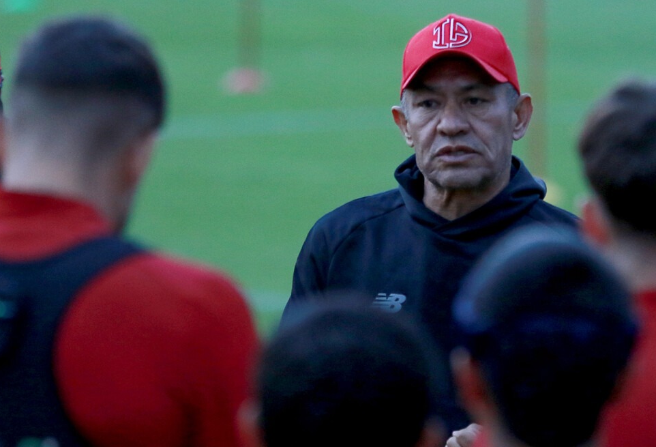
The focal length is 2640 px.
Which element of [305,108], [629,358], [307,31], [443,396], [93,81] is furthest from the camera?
[307,31]

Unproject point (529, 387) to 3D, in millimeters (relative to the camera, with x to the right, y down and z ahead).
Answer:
(343, 279, 4496)

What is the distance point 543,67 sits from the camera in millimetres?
46995

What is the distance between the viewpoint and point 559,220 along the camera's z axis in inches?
356

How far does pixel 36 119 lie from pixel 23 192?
0.63 feet

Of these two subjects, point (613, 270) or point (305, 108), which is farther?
point (305, 108)

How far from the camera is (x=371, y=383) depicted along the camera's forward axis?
464cm

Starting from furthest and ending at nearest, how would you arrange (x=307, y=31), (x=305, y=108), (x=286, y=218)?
(x=307, y=31) → (x=305, y=108) → (x=286, y=218)

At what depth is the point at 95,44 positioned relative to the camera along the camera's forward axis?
5.64 m

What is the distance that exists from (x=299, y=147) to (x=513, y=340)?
31723mm

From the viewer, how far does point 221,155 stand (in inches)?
1368

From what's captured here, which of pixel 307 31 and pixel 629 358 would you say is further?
pixel 307 31

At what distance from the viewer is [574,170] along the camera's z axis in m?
34.3

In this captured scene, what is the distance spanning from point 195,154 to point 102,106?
96.1ft

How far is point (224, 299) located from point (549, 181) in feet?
88.0

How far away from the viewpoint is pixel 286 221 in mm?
28860

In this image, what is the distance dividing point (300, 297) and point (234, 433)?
12.0 ft

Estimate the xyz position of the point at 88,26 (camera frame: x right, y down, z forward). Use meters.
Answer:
(-0.52, -0.43, 5.72)

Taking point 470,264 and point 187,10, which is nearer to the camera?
point 470,264

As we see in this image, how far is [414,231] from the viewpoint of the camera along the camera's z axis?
9164 mm

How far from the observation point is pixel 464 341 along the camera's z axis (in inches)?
187

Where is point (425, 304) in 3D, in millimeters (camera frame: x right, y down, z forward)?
(323, 268, 8789)

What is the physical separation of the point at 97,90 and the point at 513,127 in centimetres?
431
